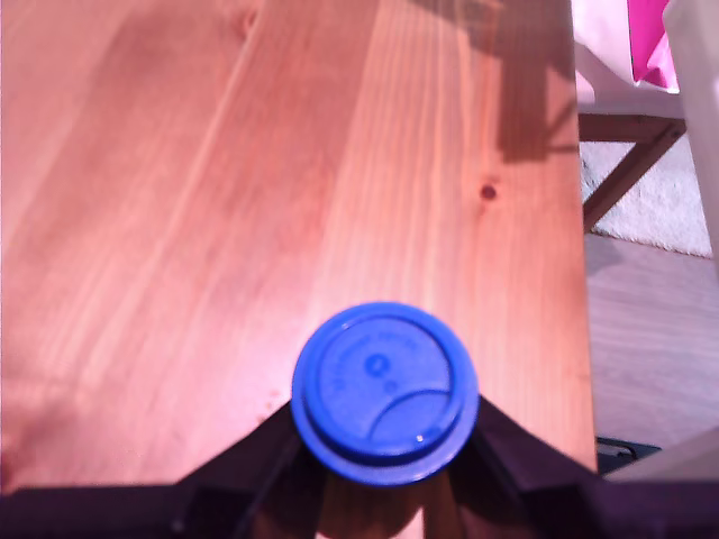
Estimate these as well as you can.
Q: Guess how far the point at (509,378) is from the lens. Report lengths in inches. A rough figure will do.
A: It's roughly 6 inches from the lens.
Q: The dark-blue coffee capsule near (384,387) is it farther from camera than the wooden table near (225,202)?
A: No
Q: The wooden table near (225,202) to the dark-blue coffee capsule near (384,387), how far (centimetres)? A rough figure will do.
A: About 9 centimetres apart.
